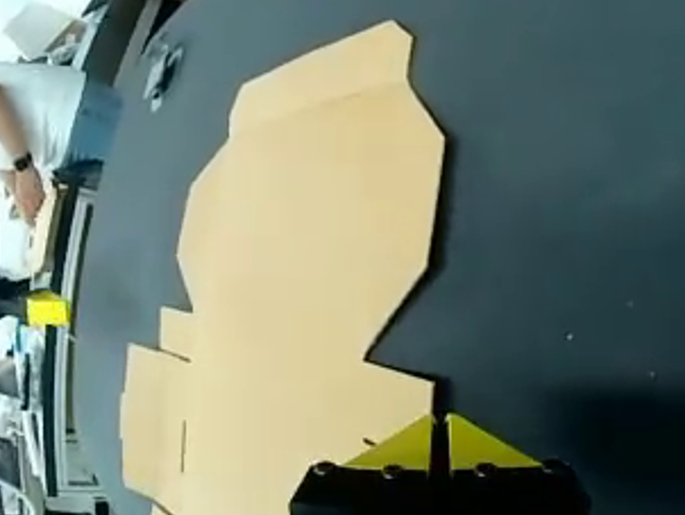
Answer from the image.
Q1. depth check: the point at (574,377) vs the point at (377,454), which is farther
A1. The point at (574,377)

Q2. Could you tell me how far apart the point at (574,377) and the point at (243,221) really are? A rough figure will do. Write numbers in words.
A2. Twenty-four centimetres

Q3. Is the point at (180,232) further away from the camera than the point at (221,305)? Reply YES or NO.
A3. YES

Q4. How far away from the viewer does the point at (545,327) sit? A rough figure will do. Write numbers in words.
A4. Sixteen centimetres

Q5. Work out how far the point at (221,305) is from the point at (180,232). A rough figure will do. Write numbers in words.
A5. Twelve centimetres

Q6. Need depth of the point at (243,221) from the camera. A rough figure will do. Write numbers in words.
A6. Thirty-two centimetres

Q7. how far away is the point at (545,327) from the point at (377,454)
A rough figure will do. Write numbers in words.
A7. Nine centimetres

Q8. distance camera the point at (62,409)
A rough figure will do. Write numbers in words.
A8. One hundred twenty-four centimetres

